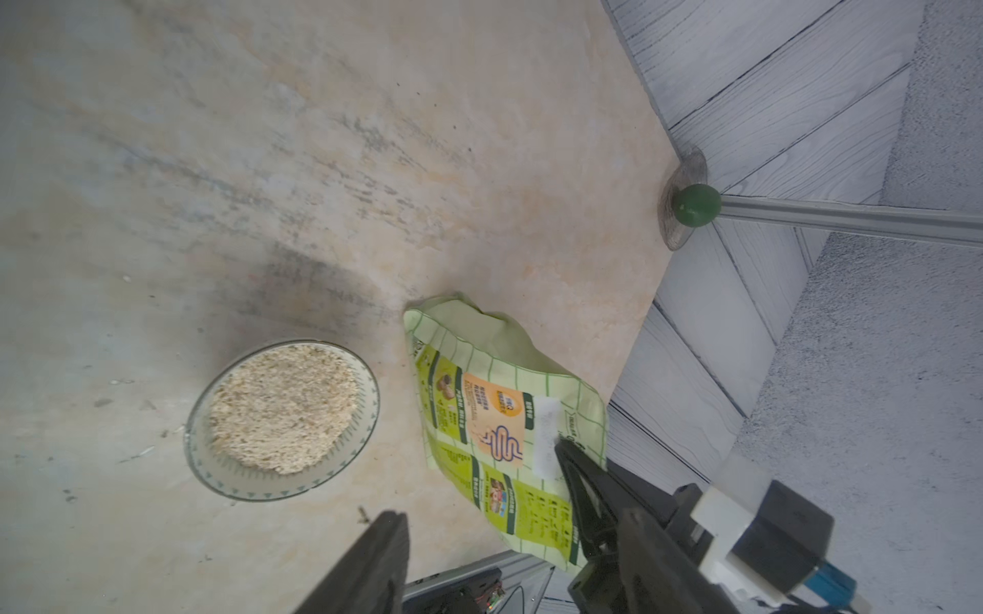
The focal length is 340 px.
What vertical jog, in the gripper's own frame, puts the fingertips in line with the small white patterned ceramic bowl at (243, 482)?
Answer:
The TCP, moving up or down in the gripper's frame to center on the small white patterned ceramic bowl at (243, 482), needs to go 112 millimetres down.
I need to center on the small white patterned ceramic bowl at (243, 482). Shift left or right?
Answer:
The lateral correction needed for the small white patterned ceramic bowl is to the left.
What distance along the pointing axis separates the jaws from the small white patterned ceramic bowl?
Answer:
The remaining forward travel before the fingers are even with the small white patterned ceramic bowl is 103 millimetres.
